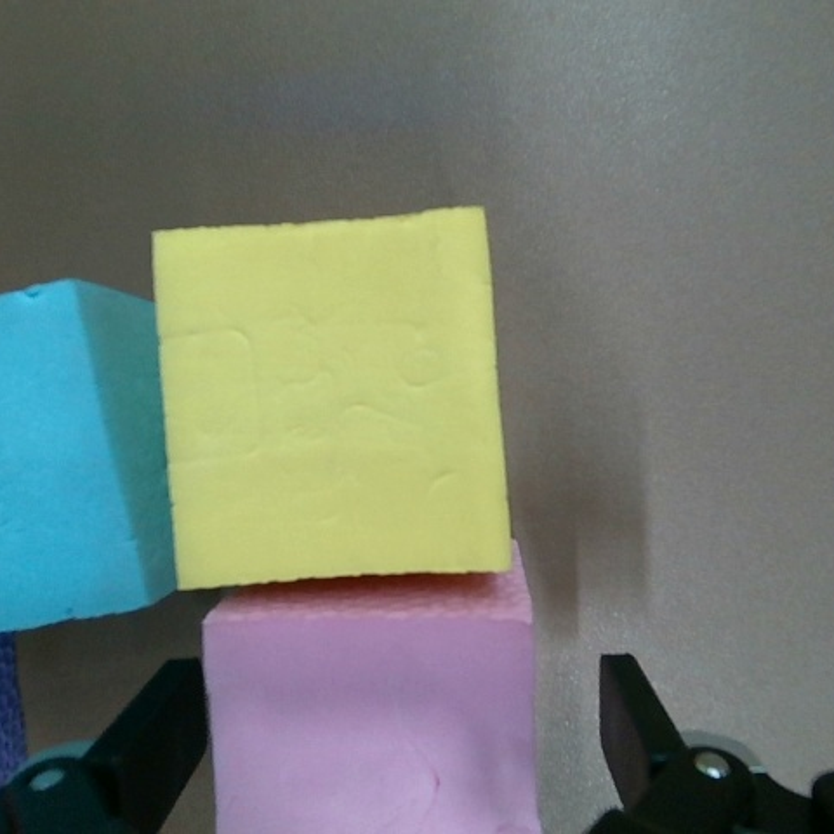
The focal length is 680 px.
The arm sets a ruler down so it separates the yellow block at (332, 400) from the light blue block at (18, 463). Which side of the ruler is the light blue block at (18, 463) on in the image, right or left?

left

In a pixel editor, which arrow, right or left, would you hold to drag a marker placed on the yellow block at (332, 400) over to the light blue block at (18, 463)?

left

